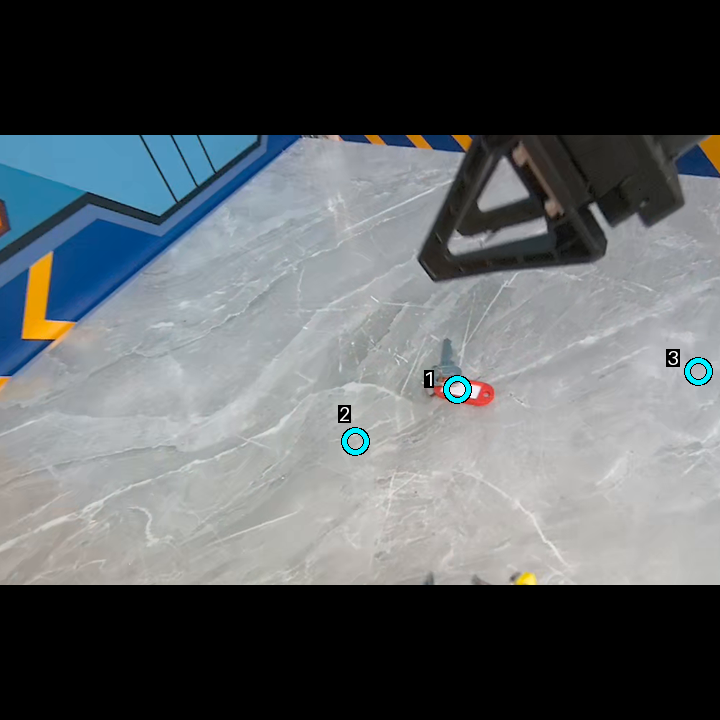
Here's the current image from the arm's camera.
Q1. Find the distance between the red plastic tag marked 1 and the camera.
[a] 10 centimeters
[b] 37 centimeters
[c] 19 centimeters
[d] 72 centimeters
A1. b

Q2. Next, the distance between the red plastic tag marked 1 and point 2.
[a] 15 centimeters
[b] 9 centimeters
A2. b

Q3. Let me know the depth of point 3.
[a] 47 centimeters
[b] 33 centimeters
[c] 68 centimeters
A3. b

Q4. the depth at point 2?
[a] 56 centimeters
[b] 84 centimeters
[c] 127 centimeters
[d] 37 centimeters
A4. d

